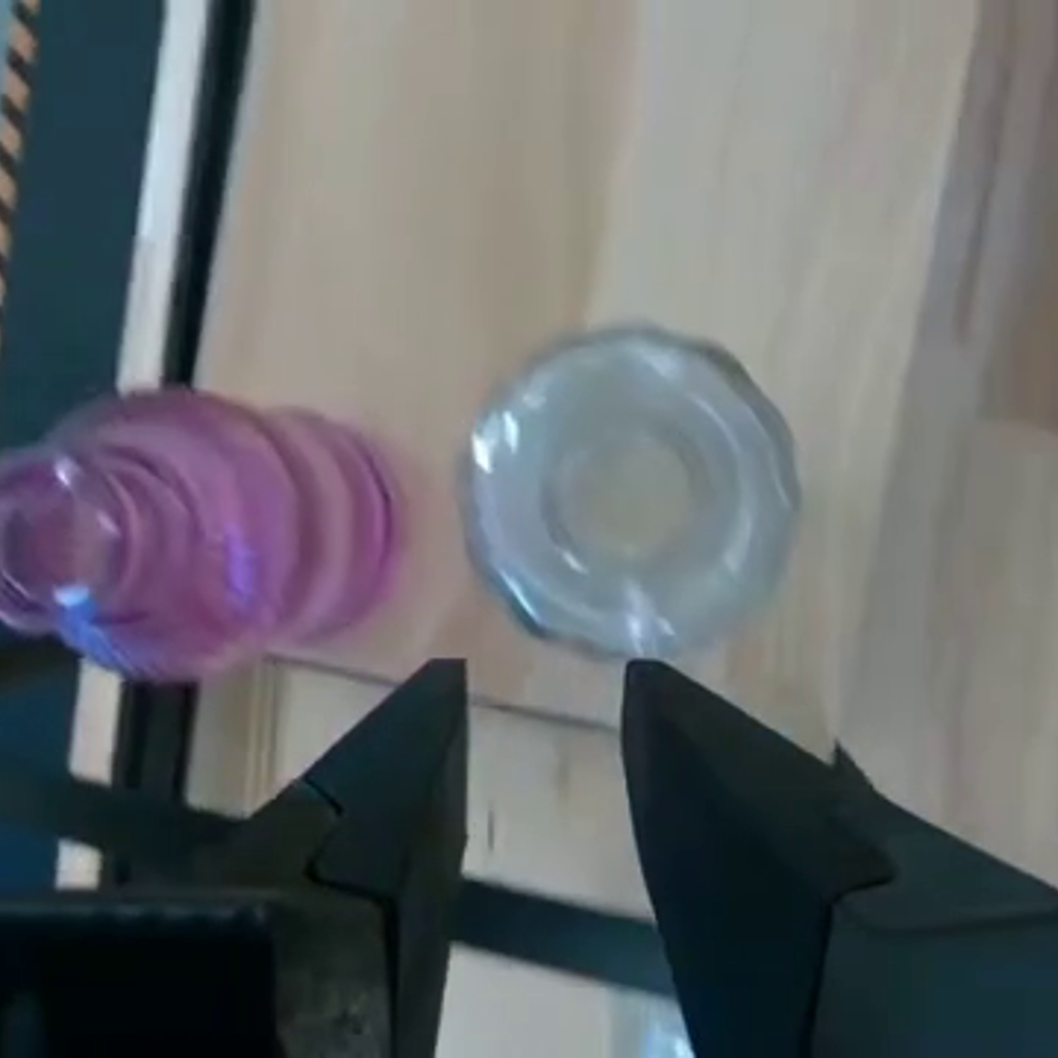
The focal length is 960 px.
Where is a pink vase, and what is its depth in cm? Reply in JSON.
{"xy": [177, 530], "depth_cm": 17.0}
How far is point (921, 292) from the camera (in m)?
0.249
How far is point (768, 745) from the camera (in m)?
0.081
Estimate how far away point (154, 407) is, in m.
0.185
